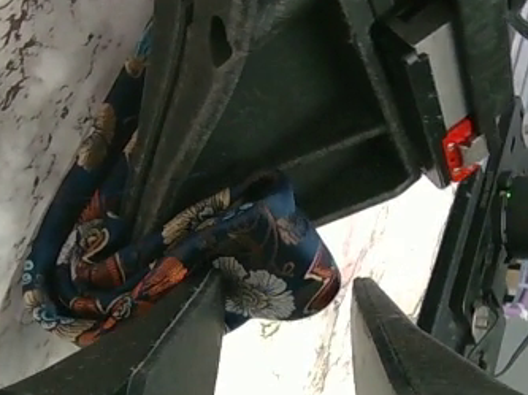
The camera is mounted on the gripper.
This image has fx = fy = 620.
The camera sees the white flower @ 256,294 at a depth of 14.3 cm.
